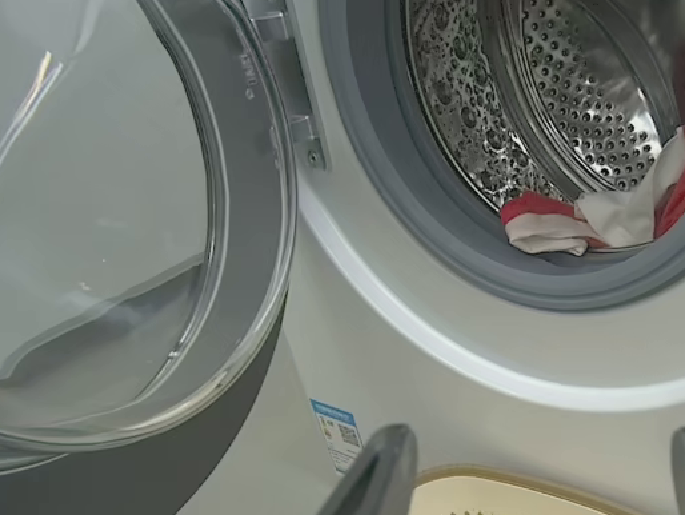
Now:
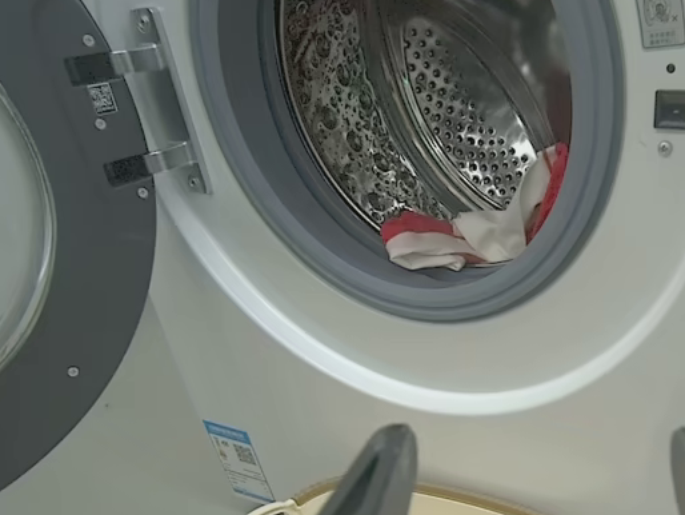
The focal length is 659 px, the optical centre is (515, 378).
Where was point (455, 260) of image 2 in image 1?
[576, 245]
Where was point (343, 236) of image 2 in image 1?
[461, 217]
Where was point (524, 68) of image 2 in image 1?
[651, 38]
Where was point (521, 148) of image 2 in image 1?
[641, 125]
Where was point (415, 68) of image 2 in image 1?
[532, 40]
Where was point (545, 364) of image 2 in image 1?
[677, 360]
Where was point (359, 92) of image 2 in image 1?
[474, 66]
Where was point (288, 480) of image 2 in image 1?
hidden
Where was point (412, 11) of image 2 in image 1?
out of view
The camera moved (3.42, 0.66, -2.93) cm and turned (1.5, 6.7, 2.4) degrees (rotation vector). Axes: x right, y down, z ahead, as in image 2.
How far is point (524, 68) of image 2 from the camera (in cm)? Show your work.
In image 1: (651, 38)
Lens distortion: small
With the camera's turn undone = (651, 38) rotated by (-1.5, -6.7, -2.4) degrees = (557, 61)
Disparity in x = 557 − 524 = 33 px
Pixels from centre = 557 − 515 = 42 px
Depth = (focal length × move right − pixels from centre × move ahead) / disparity = (659 × 3.42 − 42 × (-2.93)) / 33 = (2253.78 − (-123.06)) / 33 = 2376.84 / 33 = 72.0 cm
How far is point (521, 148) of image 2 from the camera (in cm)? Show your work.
In image 1: (641, 125)
Lens distortion: small
With the camera's turn undone = (641, 125) rotated by (-1.5, -6.7, -2.4) degrees = (552, 145)
Disparity in x = 552 − 521 = 31 px
Pixels from centre = 552 − 515 = 37 px
Depth = (focal length × move right − pixels from centre × move ahead) / disparity = (659 × 3.42 − 37 × (-2.93)) / 31 = (2253.78 − (-108.41)) / 31 = 2362.19 / 31 = 76.2 cm
